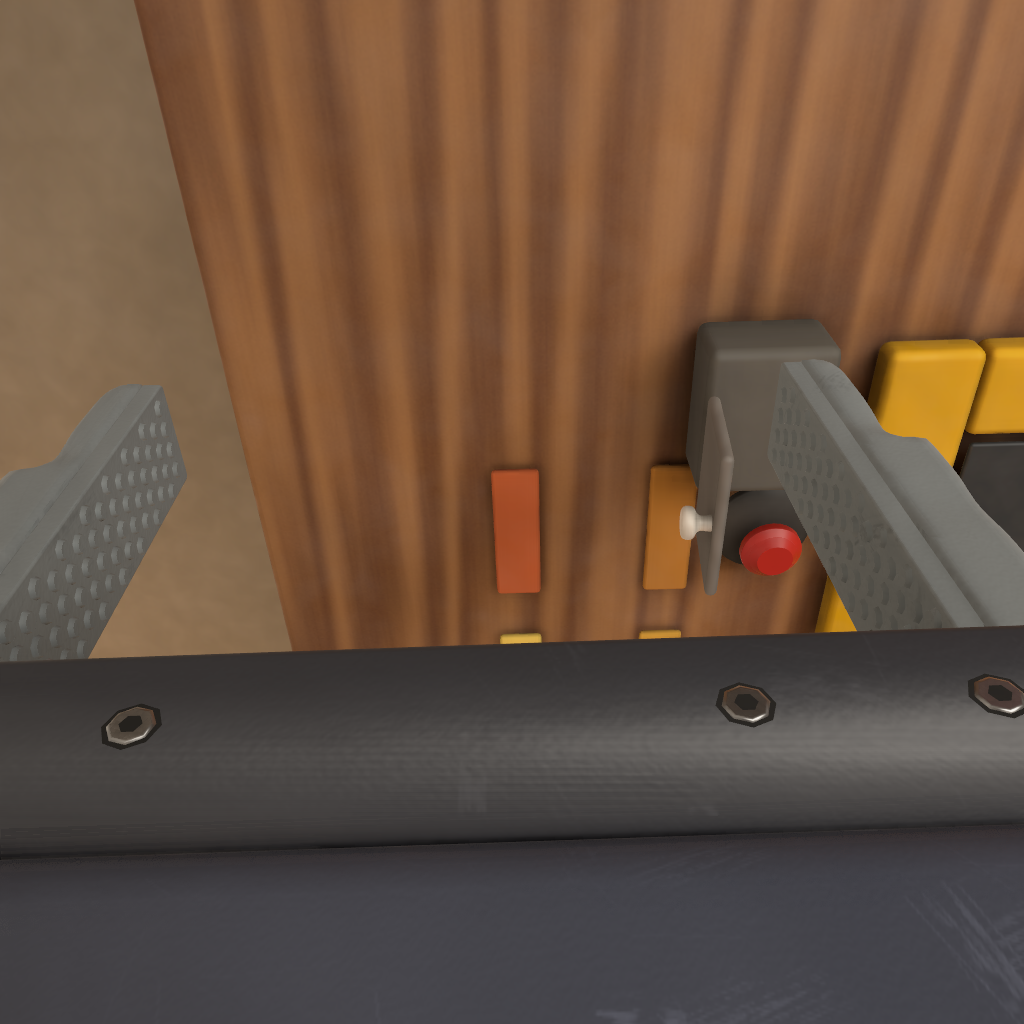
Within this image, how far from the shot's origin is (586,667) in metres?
0.076

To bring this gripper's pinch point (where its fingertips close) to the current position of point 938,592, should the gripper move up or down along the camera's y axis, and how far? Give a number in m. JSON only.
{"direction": "down", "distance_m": 0.027}

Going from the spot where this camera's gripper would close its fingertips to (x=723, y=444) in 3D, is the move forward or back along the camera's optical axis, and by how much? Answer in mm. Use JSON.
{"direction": "forward", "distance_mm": 227}

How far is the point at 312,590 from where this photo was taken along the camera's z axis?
605 mm

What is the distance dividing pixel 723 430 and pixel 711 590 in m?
0.079

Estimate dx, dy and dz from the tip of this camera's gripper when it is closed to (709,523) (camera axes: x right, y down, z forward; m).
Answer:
(0.099, 0.022, 0.242)

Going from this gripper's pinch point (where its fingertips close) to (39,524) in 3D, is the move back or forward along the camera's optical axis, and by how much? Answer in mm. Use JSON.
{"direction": "back", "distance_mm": 42}

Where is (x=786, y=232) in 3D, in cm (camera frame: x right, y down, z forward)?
(14.6, -14.8, 46.3)

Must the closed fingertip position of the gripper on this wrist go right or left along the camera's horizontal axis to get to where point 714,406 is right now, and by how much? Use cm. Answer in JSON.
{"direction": "right", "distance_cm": 10.4}

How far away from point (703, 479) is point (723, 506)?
0.047 metres

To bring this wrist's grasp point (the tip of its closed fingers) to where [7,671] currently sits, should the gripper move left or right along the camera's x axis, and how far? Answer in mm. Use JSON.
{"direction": "left", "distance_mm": 38}

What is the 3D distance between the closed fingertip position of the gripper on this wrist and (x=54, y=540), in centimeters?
7.4

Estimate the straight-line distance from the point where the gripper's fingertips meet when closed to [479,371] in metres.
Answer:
0.353

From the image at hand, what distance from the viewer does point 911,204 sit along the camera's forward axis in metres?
0.455

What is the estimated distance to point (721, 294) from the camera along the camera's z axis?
1.585 feet

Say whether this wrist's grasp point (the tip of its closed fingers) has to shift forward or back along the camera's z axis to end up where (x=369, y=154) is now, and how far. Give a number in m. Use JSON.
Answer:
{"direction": "forward", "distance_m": 0.277}

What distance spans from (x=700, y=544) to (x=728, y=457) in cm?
7.5

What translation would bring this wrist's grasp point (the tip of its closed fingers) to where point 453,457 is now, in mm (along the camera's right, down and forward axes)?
(-29, -17, 381)

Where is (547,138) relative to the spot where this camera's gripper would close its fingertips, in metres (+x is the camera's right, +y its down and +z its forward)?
(0.025, -0.169, 0.273)

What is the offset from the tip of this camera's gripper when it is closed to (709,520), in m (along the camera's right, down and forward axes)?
(0.099, 0.021, 0.242)
